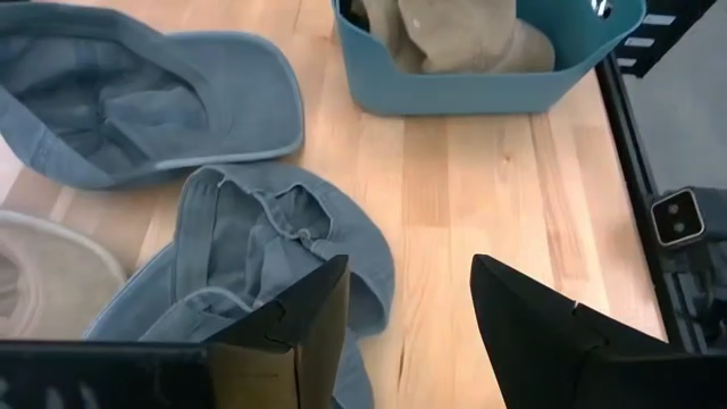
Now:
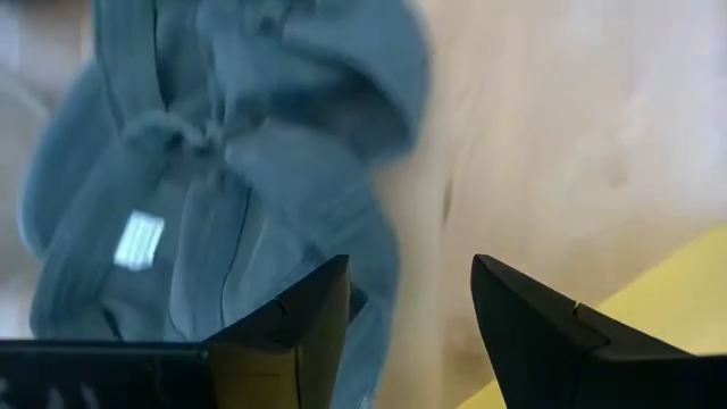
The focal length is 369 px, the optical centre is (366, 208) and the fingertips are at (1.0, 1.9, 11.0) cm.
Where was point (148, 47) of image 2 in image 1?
[207, 237]
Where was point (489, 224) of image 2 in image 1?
[426, 385]
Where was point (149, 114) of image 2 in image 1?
[194, 284]
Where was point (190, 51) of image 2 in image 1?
[233, 243]
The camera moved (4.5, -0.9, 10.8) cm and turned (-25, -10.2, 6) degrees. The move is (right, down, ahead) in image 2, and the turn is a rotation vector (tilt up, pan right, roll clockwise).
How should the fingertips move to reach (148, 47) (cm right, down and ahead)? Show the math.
Same point in image 1: (207, 237)
Lens distortion: small
With the camera's turn undone = (207, 237) rotated by (25, 10.2, -6) degrees = (270, 87)
Parallax in x = 270 - 148 = 122 px
Pixels from centre = 270 - 366 = -96 px
Depth = (focal length * move right - pixels from centre * move ahead) / parallax = (369 * 4.5 - (-96) * 10.8) / 122 = (1660.5 - (-1036.8)) / 122 = 2697.3 / 122 = 22.1 cm
Right of the camera: about -13.3 cm
Down from the camera: about -9.8 cm
Offset = (right, down, depth) - fingertips = (-13.3, -9.8, 22.1) - (1.0, 1.9, 11.0) = (-14.3, -11.7, 11.1) cm
Between the fingers? no
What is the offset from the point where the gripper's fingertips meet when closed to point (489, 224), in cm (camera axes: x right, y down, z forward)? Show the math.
Same point in image 1: (426, 385)
Lens distortion: small, but the point shifts too little to triangulate reliably
Depth by eye: about 20.8 cm
Right of the camera = (x - centre x) * depth / focal length = (489 - 366) * 20.8 / 369 = 6.9 cm
Down from the camera = (y - centre y) * depth / focal length = (224 - 208) * 20.8 / 369 = 0.9 cm
Offset = (right, down, depth) - fingertips = (6.9, 0.9, 20.8) - (1.0, 1.9, 11.0) = (5.9, -1.0, 9.8) cm
Between the fingers? no
